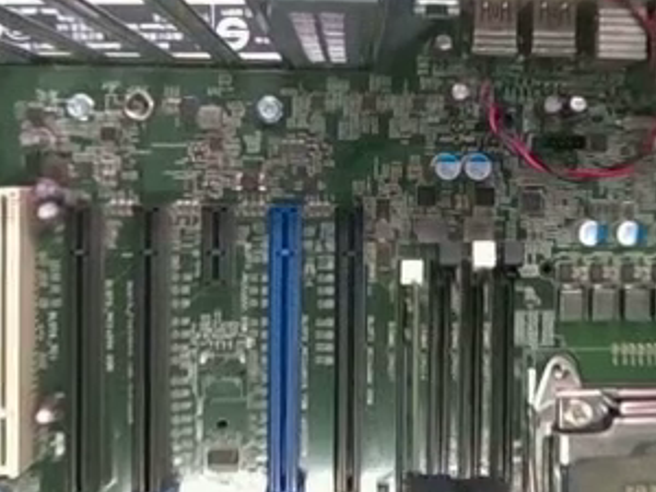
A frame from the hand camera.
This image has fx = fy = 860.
From the camera, how far is the motherboard located at 221,195 in mm? No need to be exact. Digits only.
Answer:
276
How far into the scene is the CPU socket located at 648,490, counting from the camera in mm? No need to be exact. Digits only.
Answer:
276
In this picture, how far from the camera is pixel 276,375 in mm? No need to be exact. Digits only.
Answer:
273
Does the gap between the lens and pixel 112,291 exceed 180 mm? (yes/no)
Answer:
Yes.
Find the depth of pixel 178,368. Measure in mm. No need to be exact. Digits only.
Answer:
281
Is pixel 267,77 nearer than 130 mm to the camera or not? (yes/no)
Answer:
No.
